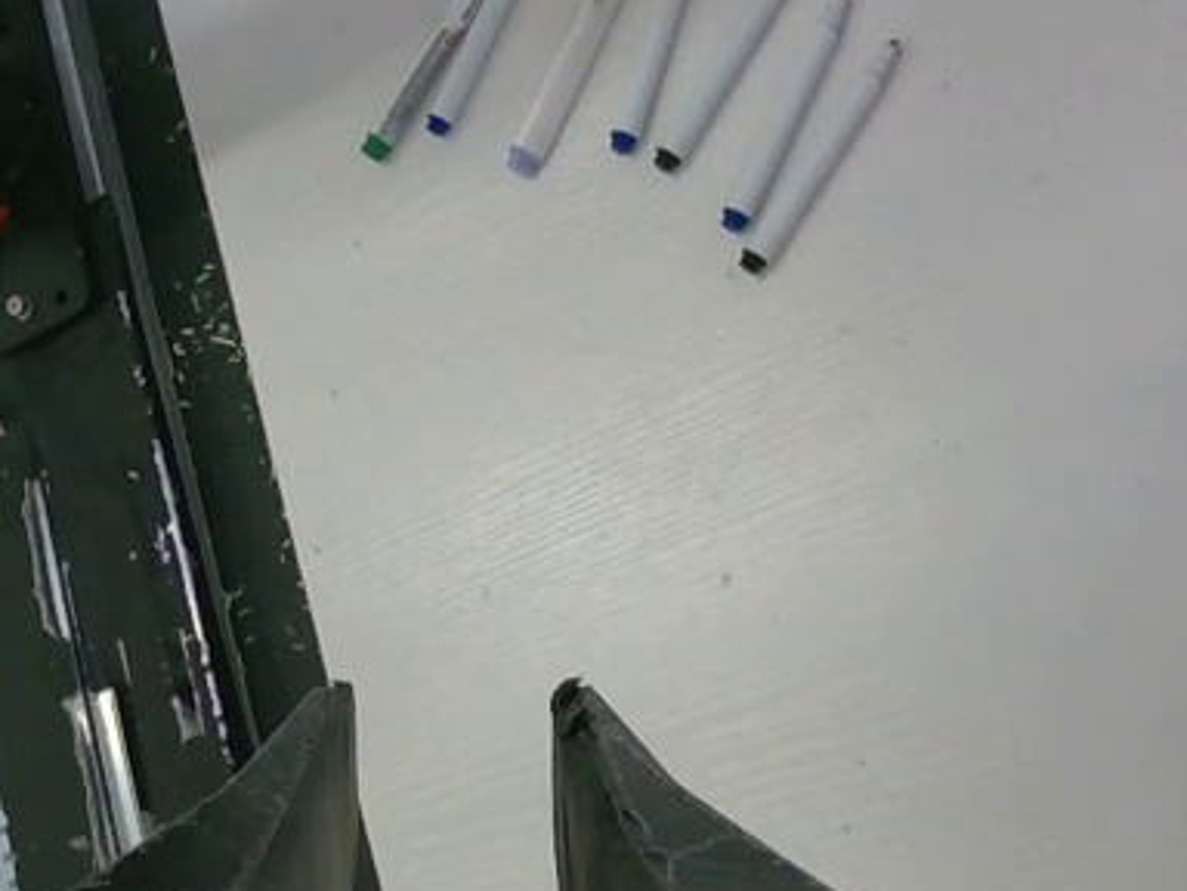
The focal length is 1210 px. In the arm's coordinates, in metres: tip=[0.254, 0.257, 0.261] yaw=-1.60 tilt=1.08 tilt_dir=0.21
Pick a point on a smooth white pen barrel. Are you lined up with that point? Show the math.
Smooth white pen barrel: at (823, 44)
Where the gripper would land, going straight down: (783, 724)
Gap right in the image ~ 0.023 m
Gap up in the image ~ 0.219 m
Image right, in the arm's axes = (cos(yaw), sin(yaw)) = (cos(-1.60), sin(-1.60)) = (-0.029, -1.000)
Image up, in the arm's axes = (-sin(yaw), cos(yaw)) = (1.000, -0.029)
Move = gap right * image right + gap up * image up = 0.023 * (-0.029, -1.000) + 0.219 * (1.000, -0.029) = (0.218, -0.029) m
Goal = tip + move = (0.254, 0.257) + (0.218, -0.029) = (0.472, 0.228) m
Length of the move = sqrt(0.218**2 + (-0.029)**2) = 0.220 m
Lined up (within 0.02 m)? 0.220 >= 0.02, so no
